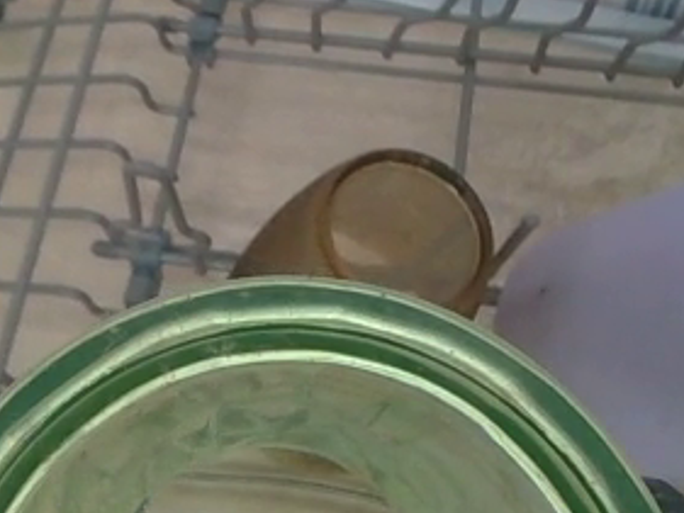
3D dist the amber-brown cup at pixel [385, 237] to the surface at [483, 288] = 0.03 m
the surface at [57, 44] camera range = 0.42 m
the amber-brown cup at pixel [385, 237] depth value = 0.25 m
